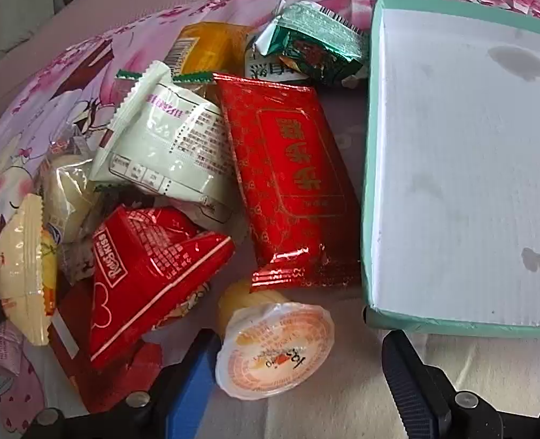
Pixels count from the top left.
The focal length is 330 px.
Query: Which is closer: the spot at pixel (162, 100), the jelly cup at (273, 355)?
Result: jelly cup at (273, 355)
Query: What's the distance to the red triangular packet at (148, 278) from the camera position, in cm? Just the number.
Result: 11.3
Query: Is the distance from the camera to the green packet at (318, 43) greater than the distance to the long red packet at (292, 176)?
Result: yep
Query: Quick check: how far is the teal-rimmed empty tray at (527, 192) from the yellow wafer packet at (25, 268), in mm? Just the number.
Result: 239
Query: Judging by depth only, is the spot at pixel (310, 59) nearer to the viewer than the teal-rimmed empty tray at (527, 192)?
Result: nope
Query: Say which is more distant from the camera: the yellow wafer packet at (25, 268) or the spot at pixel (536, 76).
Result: spot at pixel (536, 76)
